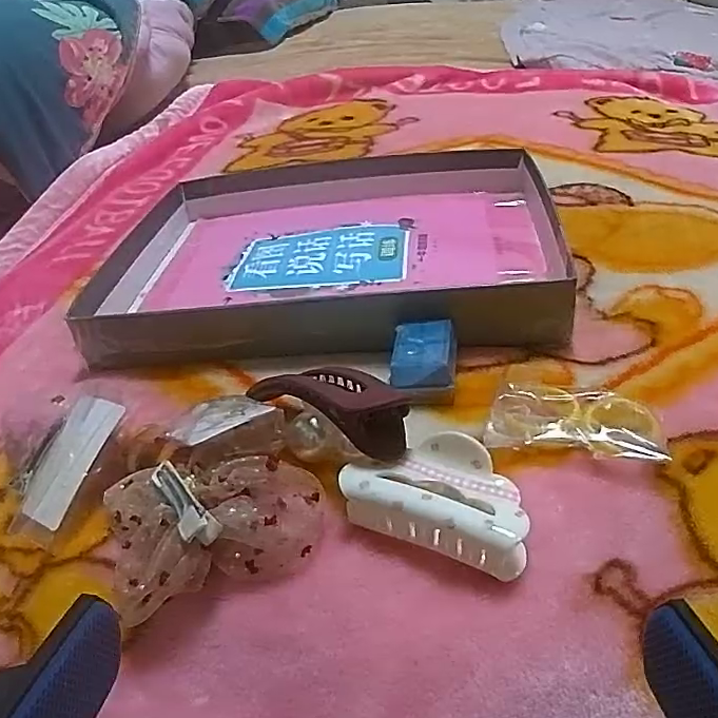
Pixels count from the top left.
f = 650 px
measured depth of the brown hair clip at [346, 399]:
26 cm
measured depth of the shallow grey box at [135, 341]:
37 cm
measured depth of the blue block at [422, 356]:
32 cm
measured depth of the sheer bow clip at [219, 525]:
23 cm
